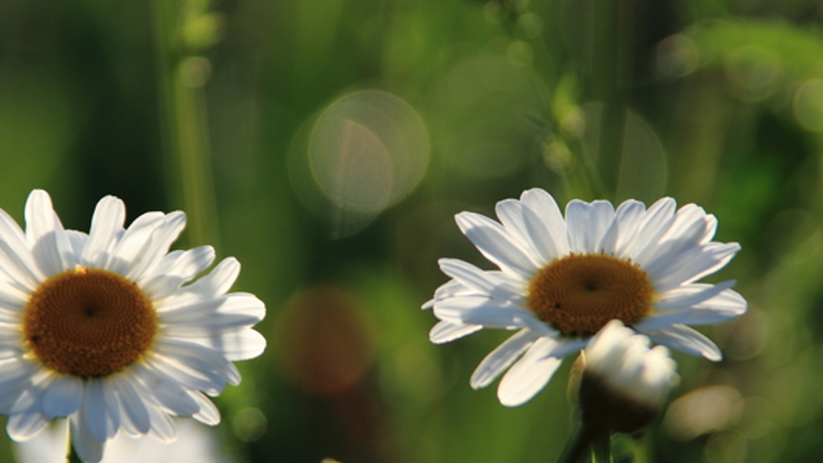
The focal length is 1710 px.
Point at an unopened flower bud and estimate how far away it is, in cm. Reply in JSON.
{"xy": [624, 380], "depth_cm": 21.0}
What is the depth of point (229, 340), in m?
0.232
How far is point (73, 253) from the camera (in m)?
0.236
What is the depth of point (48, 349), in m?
0.224
